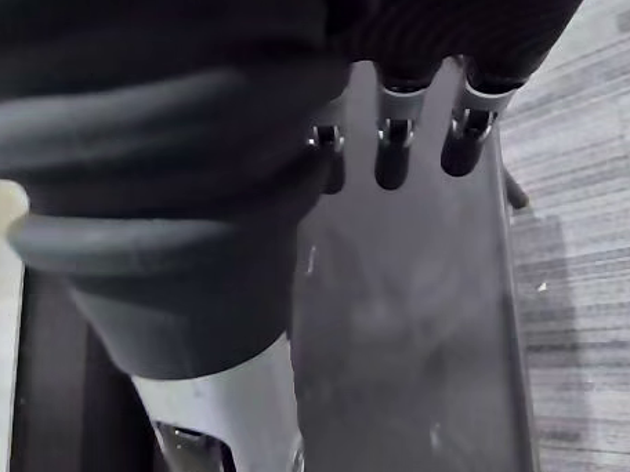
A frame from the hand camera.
Work out how far the spot at [286, 461] is from the camera's viewpoint.
=> ~7.5 centimeters
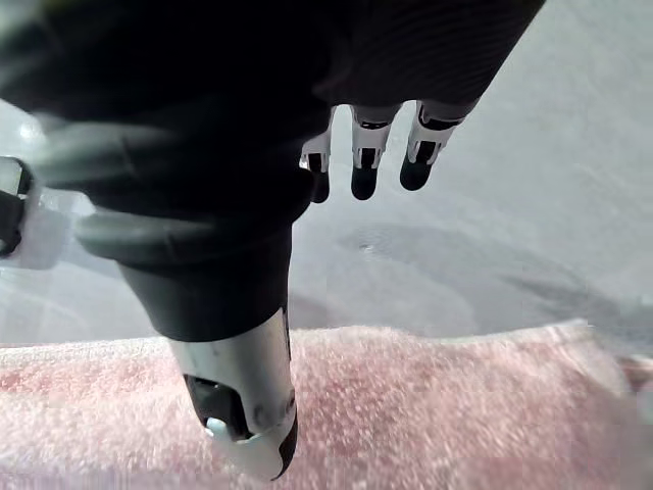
Work out how far the spot at [288, 406] is from the camera's viewpoint.
=> ~8.1 centimeters
